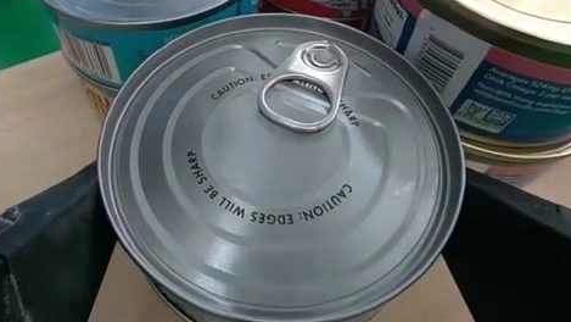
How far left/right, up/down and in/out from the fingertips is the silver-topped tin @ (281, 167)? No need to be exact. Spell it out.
Left zero centimetres; up two centimetres; back two centimetres
